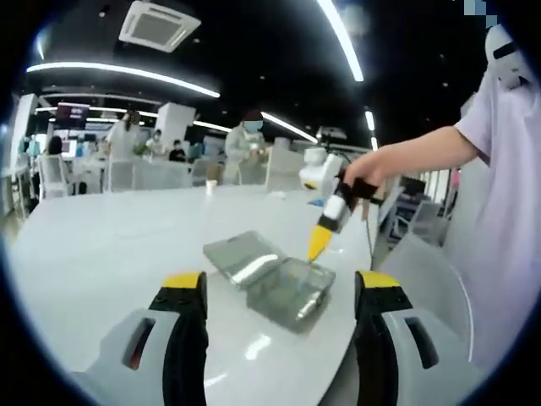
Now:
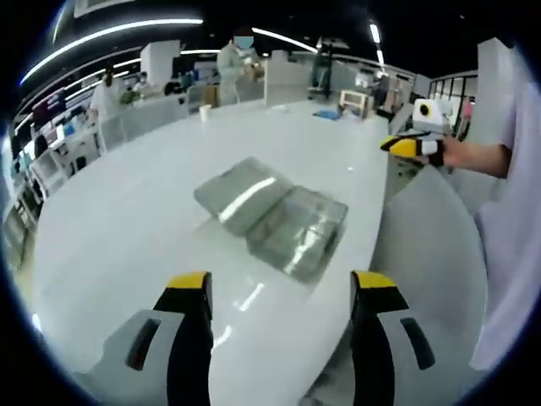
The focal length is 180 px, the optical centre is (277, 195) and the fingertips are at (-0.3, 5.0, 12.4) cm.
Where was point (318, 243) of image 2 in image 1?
[310, 300]
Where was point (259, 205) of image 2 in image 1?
[259, 267]
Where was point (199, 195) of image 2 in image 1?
[207, 250]
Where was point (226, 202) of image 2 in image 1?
[231, 261]
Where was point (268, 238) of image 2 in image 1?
[265, 296]
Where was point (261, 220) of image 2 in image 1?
[260, 280]
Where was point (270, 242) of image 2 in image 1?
[267, 299]
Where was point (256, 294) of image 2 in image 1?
[253, 340]
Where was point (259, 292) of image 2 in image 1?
[256, 339]
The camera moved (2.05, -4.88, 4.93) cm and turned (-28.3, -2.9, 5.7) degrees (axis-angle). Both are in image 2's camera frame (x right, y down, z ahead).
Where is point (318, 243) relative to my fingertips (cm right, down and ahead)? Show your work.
Match in image 1: (310, 300)
Lens distortion: too large to triangulate
Depth by eye ≈ 28.1 cm
Right of the camera ≈ 6.7 cm
Down from the camera ≈ 7.7 cm
From the fingertips = (right, down, depth) - fingertips = (6.7, 7.7, 28.1) - (-0.3, 5.0, 12.4) = (7.0, 2.7, 15.7) cm
Would the fingertips close on that exact spot? no
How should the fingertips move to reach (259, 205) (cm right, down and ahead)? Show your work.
Match in image 1: (259, 267)
Lens distortion: too large to triangulate
Depth by eye ≈ 32.3 cm
Right of the camera ≈ -3.3 cm
Down from the camera ≈ 1.6 cm
From the fingertips = (right, down, depth) - fingertips = (-3.3, 1.6, 32.3) - (-0.3, 5.0, 12.4) = (-3.0, -3.4, 19.9) cm
Would the fingertips close on that exact spot? no
